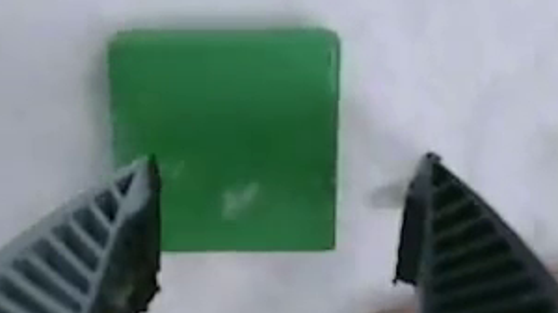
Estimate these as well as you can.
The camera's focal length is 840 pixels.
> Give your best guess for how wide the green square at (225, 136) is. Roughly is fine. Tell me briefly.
The width of the green square at (225, 136) is 0.04 m.
